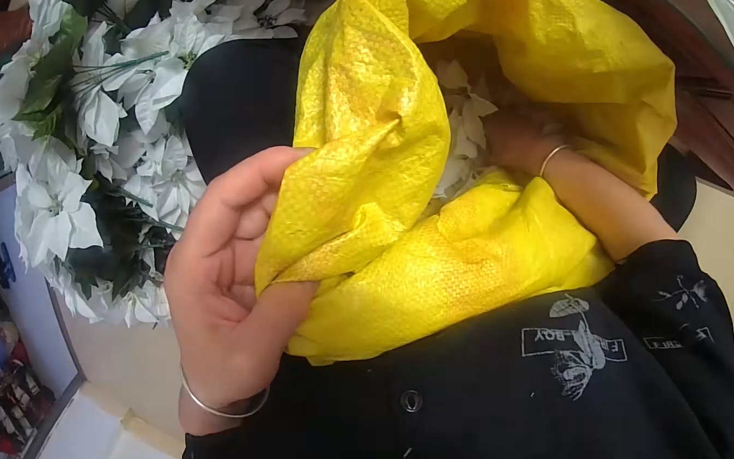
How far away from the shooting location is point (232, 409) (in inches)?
7.39

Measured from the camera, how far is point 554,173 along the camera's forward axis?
34.9 centimetres

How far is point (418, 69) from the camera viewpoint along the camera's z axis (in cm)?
12.6

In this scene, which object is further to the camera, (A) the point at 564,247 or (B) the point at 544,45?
(A) the point at 564,247

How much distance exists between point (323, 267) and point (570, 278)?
9.91 inches

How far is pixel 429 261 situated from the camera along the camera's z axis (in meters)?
0.183

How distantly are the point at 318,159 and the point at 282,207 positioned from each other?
2.3 centimetres

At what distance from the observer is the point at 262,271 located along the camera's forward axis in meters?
0.140

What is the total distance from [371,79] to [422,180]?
55mm

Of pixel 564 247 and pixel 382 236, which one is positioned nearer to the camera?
pixel 382 236

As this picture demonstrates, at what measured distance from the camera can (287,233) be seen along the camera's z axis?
134 mm

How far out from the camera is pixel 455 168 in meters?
0.529

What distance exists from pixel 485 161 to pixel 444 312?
38.3 cm

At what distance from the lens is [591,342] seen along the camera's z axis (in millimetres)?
150

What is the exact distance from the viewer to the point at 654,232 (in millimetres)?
230

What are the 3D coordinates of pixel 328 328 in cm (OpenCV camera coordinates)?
(-2.0, 4.8, 16.0)

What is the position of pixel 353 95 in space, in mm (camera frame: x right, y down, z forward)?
(-7, -57, 135)

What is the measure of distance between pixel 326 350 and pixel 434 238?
3.48 inches

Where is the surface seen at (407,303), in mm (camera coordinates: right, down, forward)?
(21, 40, 175)

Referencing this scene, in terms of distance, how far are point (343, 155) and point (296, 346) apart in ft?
0.316
